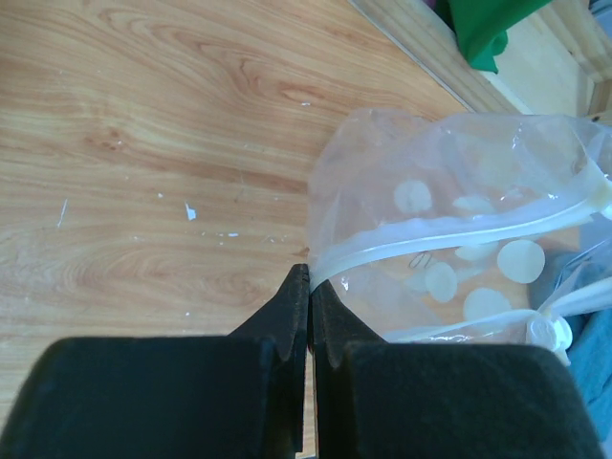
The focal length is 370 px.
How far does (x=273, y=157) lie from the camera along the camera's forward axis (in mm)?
360

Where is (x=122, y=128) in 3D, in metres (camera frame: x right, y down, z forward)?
(-0.152, -0.084, 0.298)

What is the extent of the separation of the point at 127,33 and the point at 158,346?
1.135 ft

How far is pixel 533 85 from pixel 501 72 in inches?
2.91

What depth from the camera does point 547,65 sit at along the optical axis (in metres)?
0.573

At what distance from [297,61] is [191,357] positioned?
1.269 ft

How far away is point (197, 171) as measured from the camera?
0.325 m

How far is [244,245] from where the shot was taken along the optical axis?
13.53 inches

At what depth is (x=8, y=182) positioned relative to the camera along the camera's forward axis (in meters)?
0.262

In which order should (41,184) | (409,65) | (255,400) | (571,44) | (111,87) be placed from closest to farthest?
1. (255,400)
2. (41,184)
3. (111,87)
4. (409,65)
5. (571,44)

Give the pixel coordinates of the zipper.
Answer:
(449, 237)

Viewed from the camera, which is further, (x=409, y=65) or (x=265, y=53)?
(x=409, y=65)

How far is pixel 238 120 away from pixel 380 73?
18.3 centimetres

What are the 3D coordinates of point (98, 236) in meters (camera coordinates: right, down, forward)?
(-0.166, 0.003, 0.288)

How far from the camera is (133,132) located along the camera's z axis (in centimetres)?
30.2

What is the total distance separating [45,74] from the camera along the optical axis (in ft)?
0.900

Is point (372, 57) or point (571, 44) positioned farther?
point (571, 44)

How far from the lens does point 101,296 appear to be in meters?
0.288
